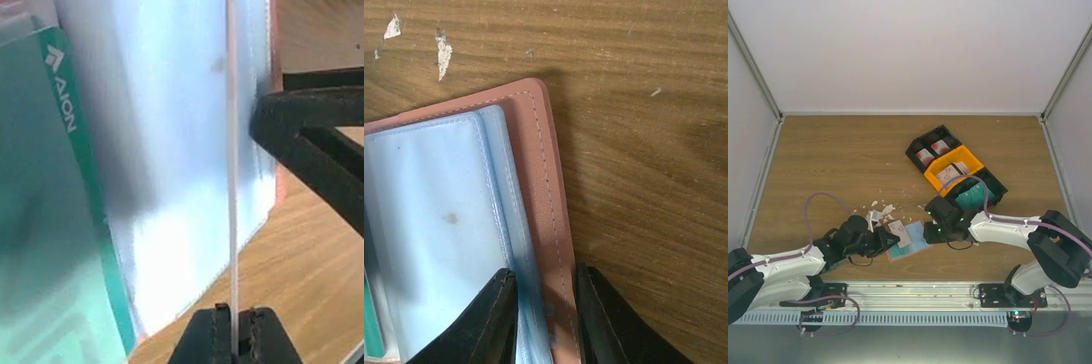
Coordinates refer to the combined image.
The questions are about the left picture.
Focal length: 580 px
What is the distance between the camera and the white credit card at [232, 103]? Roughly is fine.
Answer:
Roughly 17 cm from the viewpoint.
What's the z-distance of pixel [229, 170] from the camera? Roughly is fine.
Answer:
About 18 cm.
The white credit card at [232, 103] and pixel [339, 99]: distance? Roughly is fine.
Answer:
~3 cm
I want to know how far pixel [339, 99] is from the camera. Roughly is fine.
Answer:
Looks like 17 cm.
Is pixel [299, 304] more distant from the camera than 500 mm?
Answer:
nope
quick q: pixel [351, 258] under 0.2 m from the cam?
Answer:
nope
